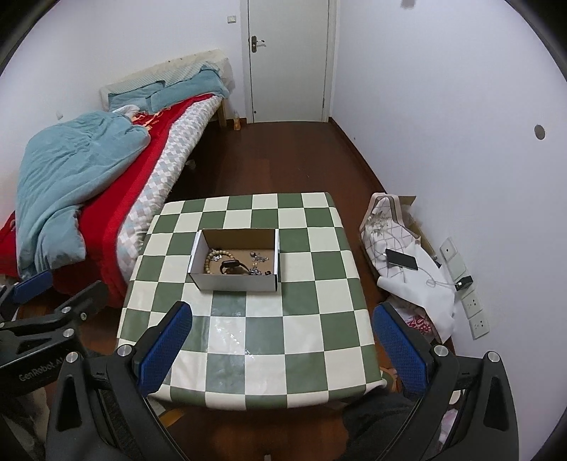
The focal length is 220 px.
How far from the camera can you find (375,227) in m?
0.85

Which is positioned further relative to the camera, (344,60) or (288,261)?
(344,60)

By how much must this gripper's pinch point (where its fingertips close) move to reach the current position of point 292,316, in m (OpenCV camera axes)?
(0.018, 0.110, 0.276)

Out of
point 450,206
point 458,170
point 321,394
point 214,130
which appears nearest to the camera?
point 321,394

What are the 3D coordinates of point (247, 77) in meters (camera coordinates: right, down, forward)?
(-0.344, -1.601, 1.684)

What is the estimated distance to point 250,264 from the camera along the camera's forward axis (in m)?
0.48

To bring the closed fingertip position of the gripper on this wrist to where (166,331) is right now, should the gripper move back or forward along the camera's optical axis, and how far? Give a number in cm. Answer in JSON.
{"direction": "back", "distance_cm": 5.0}

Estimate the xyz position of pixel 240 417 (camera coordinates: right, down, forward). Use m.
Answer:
(-0.145, 0.607, 0.561)

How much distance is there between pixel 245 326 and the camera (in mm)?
391

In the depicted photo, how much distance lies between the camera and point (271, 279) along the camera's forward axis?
0.40 metres

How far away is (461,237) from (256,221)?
755 mm

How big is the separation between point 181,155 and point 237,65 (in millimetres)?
1474

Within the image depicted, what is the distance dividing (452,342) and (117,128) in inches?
68.63

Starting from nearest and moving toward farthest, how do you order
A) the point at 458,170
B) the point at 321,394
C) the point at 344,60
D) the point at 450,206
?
the point at 321,394 < the point at 458,170 < the point at 450,206 < the point at 344,60

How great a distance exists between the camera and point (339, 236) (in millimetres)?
535

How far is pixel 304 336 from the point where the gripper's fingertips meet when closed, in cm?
29.0

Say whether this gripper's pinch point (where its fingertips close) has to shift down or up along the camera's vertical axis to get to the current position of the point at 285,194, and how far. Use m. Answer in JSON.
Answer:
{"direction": "up", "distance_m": 0.173}

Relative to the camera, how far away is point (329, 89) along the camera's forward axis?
183.0 centimetres

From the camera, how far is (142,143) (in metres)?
0.77

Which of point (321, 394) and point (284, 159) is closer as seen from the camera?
point (321, 394)

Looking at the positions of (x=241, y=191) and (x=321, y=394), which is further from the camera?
(x=241, y=191)

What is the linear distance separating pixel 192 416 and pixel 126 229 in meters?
0.67

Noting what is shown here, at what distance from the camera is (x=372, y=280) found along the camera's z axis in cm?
92.4

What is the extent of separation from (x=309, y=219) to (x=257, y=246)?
0.16 m

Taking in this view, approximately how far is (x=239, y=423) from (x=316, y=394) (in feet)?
1.57

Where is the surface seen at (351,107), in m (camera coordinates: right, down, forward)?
(0.582, -1.118, 1.522)

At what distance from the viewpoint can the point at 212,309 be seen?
411 mm
